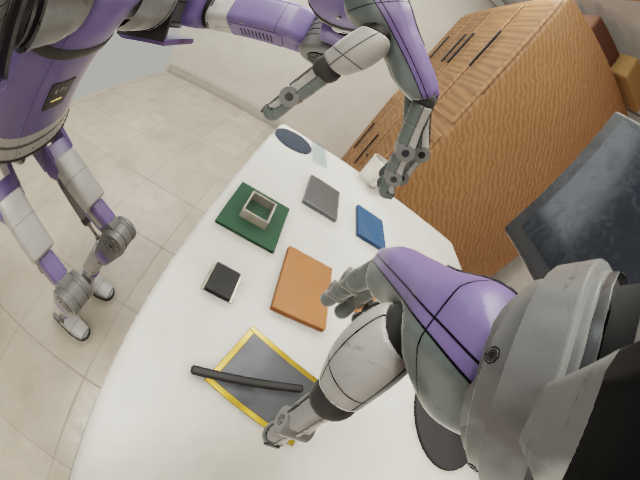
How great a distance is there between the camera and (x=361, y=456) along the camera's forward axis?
26.9 centimetres

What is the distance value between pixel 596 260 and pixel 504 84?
1321 millimetres

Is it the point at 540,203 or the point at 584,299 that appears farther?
the point at 540,203

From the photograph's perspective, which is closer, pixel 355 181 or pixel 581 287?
pixel 581 287

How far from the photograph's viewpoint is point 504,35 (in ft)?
2.755

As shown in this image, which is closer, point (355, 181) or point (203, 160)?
point (355, 181)

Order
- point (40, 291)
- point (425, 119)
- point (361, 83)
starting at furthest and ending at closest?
point (361, 83)
point (40, 291)
point (425, 119)

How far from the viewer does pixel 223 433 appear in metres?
0.212

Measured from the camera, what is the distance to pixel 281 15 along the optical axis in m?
0.303

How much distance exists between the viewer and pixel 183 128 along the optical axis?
173.0 centimetres

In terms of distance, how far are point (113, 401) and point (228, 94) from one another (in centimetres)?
290.4

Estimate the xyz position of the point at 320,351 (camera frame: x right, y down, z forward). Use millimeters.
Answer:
(1, 162, 356)

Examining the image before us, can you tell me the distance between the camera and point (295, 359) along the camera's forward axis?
325mm

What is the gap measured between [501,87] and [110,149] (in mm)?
2163

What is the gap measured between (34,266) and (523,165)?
7.759 ft

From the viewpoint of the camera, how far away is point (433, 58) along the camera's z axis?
1672 mm

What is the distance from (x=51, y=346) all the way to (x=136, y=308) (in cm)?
41.3

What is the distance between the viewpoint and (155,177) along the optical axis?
1300 millimetres

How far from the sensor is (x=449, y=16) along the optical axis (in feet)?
5.301

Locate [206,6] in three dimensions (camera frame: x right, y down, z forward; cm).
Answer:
(-18.9, -38.8, 28.0)

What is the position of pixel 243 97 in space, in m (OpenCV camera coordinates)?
(-0.816, -1.519, 2.417)

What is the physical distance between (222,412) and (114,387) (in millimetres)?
121

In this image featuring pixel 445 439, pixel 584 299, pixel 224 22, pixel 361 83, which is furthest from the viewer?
pixel 361 83
